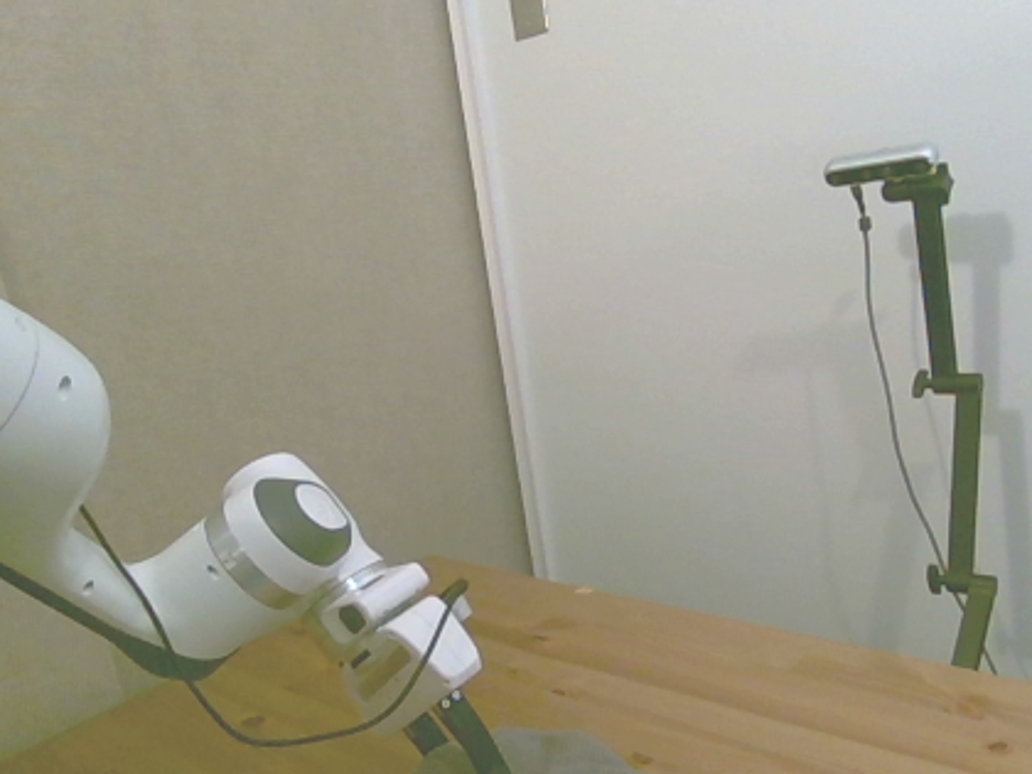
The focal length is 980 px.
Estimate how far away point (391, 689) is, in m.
0.820
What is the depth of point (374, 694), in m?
0.850
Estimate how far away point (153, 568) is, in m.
0.735
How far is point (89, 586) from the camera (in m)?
0.660
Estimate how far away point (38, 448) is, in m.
0.538
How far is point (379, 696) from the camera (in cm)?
84.5
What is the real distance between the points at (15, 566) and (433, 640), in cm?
28.8
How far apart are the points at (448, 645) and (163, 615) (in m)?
0.209
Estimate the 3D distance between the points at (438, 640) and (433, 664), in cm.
1.9
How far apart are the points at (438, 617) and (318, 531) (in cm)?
11.5
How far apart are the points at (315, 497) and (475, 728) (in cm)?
22.5
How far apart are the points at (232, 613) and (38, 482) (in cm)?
20.5
